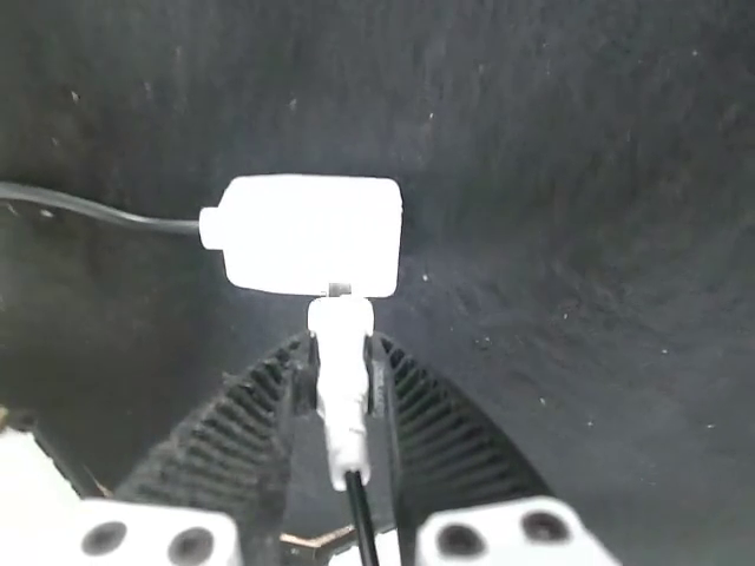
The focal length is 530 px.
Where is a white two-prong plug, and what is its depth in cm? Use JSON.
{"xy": [343, 390], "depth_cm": 12.1}
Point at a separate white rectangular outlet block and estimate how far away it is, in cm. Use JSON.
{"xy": [313, 231], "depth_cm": 14.1}
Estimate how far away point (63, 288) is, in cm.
17.7
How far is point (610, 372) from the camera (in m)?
0.190
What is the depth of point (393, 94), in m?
0.139
